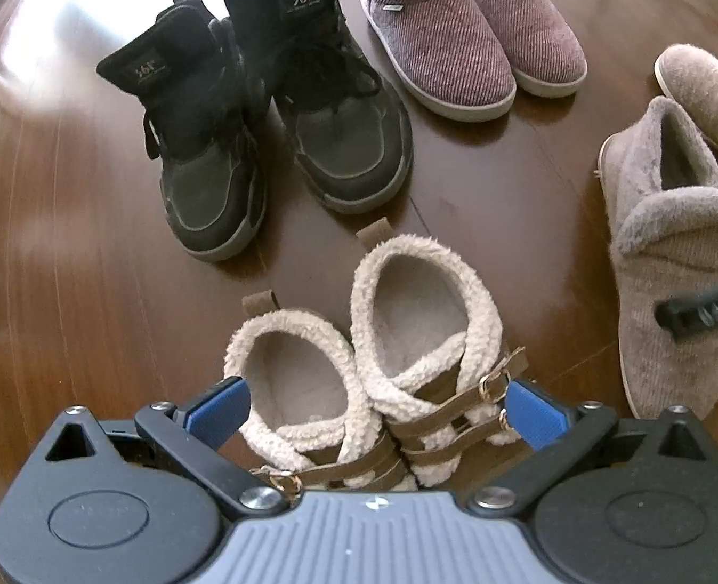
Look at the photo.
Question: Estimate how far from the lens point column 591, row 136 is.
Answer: Close to 322 mm.

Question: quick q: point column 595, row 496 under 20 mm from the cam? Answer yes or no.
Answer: no

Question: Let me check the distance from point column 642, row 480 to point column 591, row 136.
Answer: I get 376 mm.

